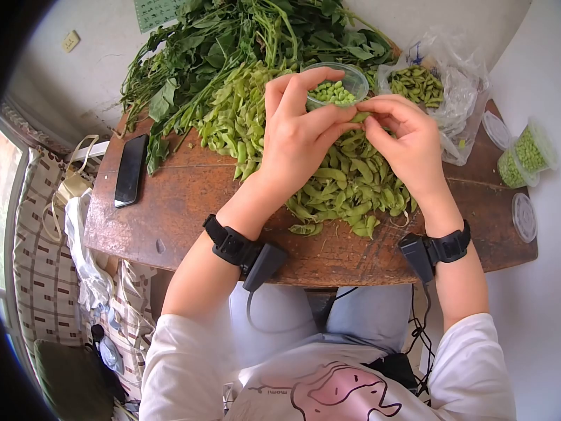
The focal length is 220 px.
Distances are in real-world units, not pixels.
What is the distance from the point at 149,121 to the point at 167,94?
105 mm

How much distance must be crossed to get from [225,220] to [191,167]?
164 millimetres

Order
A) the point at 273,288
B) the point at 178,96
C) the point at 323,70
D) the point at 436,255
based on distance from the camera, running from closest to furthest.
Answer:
1. the point at 323,70
2. the point at 436,255
3. the point at 178,96
4. the point at 273,288

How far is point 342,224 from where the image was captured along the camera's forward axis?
29.5 cm

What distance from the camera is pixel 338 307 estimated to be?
0.48 metres

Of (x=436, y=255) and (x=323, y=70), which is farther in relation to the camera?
(x=436, y=255)

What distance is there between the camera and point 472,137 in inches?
11.06

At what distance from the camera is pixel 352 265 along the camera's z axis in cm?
27.9

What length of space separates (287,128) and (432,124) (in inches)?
5.85

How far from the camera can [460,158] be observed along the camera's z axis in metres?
0.27

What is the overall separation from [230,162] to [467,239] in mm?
365

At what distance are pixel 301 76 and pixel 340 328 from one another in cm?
50.0

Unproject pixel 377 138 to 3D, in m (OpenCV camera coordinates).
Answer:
(0.100, -0.076, 0.202)

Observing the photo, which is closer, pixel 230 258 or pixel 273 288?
pixel 230 258

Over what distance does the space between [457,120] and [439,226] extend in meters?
0.28

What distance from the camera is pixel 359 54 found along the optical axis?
325mm

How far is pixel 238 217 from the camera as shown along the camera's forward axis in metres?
0.24

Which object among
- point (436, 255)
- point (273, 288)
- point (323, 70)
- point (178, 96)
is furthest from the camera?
point (273, 288)

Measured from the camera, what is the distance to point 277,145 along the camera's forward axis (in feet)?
0.66

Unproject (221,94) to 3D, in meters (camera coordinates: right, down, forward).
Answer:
(-0.112, -0.204, 0.335)

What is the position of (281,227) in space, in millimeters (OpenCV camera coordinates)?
(1, 25, 304)

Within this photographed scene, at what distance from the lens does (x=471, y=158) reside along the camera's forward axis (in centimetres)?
30.4
